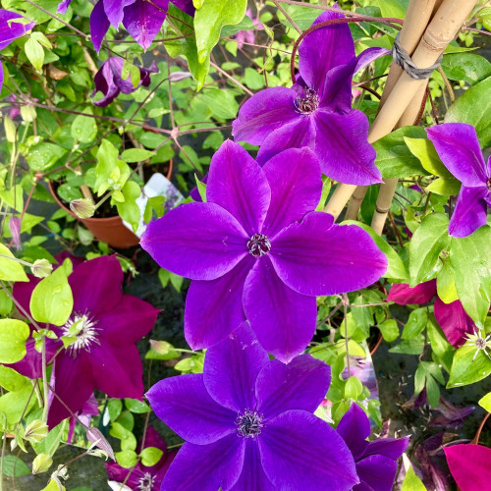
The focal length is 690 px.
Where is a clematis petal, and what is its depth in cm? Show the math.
Pixel: (326, 256)
Opposite edges: (271, 249), (386, 264)
Span in pixels = √((386 - 271)² + (264 - 249)²) = 116 px
Real span ≈ 6.4 cm
Depth = focal length · real span / span in pixels = 690 · 6.4 / 116 = 38.1 cm
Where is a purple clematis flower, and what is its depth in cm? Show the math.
Pixel: (261, 250)
Opposite edges: (141, 239), (385, 264)
Span in pixels = √((385 - 141)² + (264 - 239)²) = 245 px
Real span ≈ 13.8 cm
Depth = focal length · real span / span in pixels = 690 · 13.8 / 245 = 38.9 cm
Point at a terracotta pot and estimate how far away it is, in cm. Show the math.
Pixel: (106, 225)
Opposite edges: (51, 194), (138, 238)
Span in pixels = √((138 - 51)² + (238 - 194)²) = 97 px
Real span ≈ 12.0 cm
Depth = focal length · real span / span in pixels = 690 · 12.0 / 97 = 85.4 cm
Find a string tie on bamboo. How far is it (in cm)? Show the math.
Pixel: (409, 64)
Opposite edges: (392, 49), (430, 75)
Span in pixels = √((430 - 392)² + (75 - 49)²) = 46 px
Real span ≈ 2.4 cm
Depth = focal length · real span / span in pixels = 690 · 2.4 / 46 = 36.0 cm
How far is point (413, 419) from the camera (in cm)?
81.4
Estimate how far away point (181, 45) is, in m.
0.445
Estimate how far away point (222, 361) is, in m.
0.422
